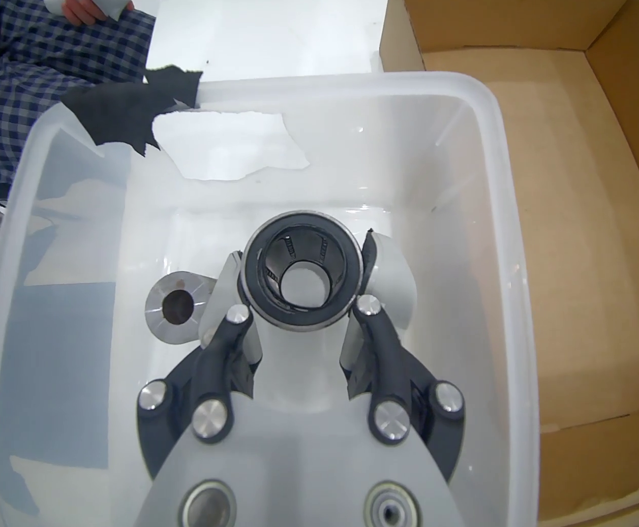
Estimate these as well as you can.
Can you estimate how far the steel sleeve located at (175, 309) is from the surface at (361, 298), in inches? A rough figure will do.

4 in

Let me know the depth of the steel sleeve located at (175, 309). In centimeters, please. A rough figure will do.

13 cm

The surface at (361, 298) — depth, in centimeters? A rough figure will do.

9 cm

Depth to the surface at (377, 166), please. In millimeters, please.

134 mm

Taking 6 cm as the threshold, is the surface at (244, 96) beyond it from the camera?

yes

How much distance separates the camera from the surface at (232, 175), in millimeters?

143 mm

